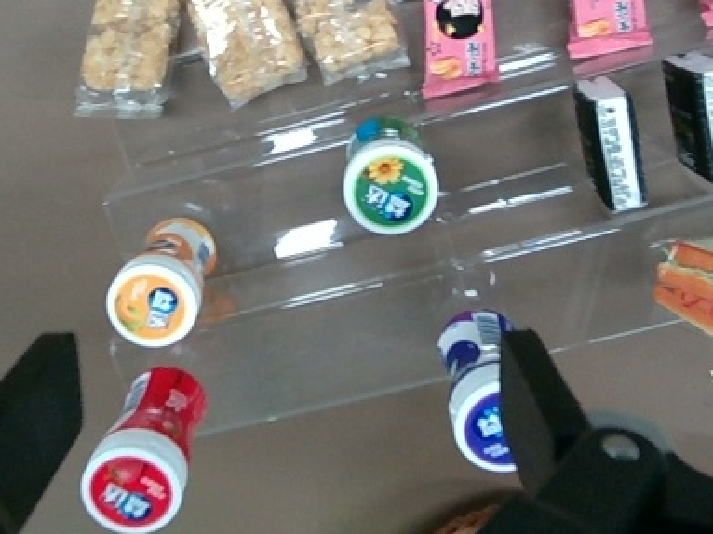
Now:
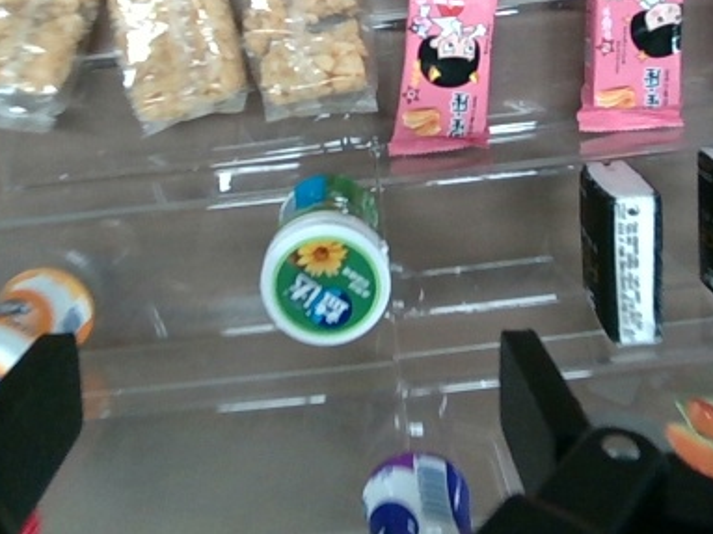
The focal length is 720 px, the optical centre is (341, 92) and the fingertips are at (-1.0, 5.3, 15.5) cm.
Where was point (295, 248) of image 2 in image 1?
[365, 166]
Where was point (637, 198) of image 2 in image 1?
[613, 99]
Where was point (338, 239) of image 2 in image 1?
[395, 155]
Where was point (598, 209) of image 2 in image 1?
[586, 113]
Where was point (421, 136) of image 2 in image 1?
[447, 80]
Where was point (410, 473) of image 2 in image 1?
[471, 322]
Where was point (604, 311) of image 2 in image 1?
[602, 189]
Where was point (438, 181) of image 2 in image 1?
[464, 111]
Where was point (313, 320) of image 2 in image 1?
[385, 217]
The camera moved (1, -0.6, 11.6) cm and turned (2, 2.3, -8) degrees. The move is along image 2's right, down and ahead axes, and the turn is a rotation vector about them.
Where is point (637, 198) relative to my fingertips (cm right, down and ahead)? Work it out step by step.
Match in image 1: (613, 99)
Lens distortion: small
Corrected for the turn = (613, 99) rotated by (-2, -2.3, 8) degrees = (576, 159)
Disparity in x = 576 - 637 = -61 px
Pixels from centre = 576 - 341 = 235 px
Depth = (focal length * move right - pixels from centre * move ahead) / disparity = (720 * 1 - 235 * 11.6) / (-61) = (720 - 2726) / (-61) = -2006 / (-61) = 32.9 cm
Right of the camera = (x - centre x) * depth / focal length = (637 - 341) * 32.9 / 720 = 13.5 cm
Down from the camera = (y - centre y) * depth / focal length = (198 - 92) * 32.9 / 720 = 4.8 cm
From the fingertips = (right, down, depth) - fingertips = (13.5, 4.8, 32.9) - (-1.0, 5.3, 15.5) = (14.5, -0.5, 17.4) cm
If I closed now, would that point be between the fingertips? no
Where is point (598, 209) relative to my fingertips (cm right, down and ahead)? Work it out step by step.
Match in image 1: (586, 113)
Lens distortion: small
Corrected for the turn = (586, 113) rotated by (-2, -2.3, 8) degrees = (548, 169)
Disparity in x = 548 - 598 = -50 px
Pixels from centre = 548 - 341 = 207 px
Depth = (focal length * move right - pixels from centre * move ahead) / disparity = (720 * 1 - 207 * 11.6) / (-50) = (720 - 2401.2) / (-50) = -1681.2 / (-50) = 33.6 cm
Right of the camera = (x - centre x) * depth / focal length = (598 - 341) * 33.6 / 720 = 12.0 cm
Down from the camera = (y - centre y) * depth / focal length = (209 - 92) * 33.6 / 720 = 5.5 cm
From the fingertips = (right, down, depth) - fingertips = (12.0, 5.5, 33.6) - (-1.0, 5.3, 15.5) = (13.0, 0.2, 18.1) cm
If I closed now, would that point be between the fingertips? no
